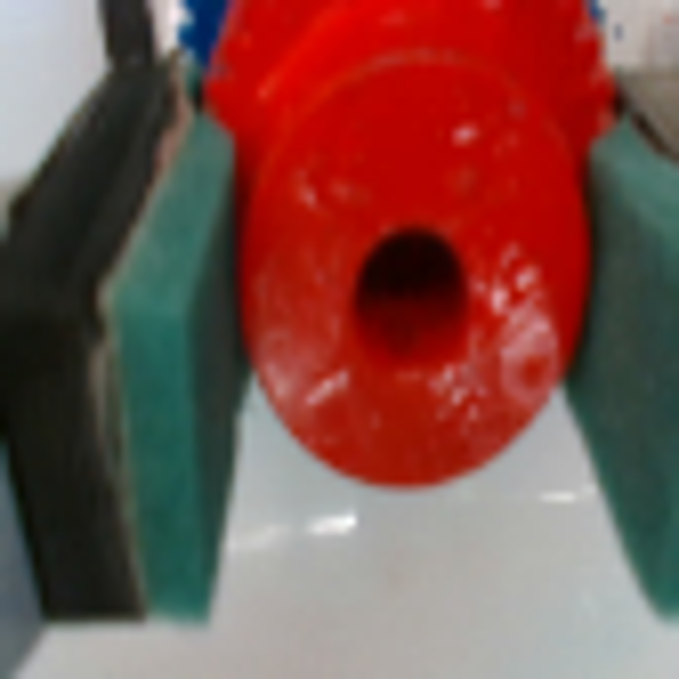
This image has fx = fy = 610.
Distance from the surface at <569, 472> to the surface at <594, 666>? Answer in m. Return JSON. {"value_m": 0.181}
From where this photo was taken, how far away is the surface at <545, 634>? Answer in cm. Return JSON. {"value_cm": 40.9}
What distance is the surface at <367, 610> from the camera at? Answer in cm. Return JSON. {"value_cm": 40.6}
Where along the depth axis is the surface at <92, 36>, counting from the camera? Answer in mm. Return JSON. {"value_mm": 324}
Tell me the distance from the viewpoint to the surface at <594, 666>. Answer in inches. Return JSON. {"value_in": 16.5}
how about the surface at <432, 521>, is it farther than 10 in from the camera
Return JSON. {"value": true}
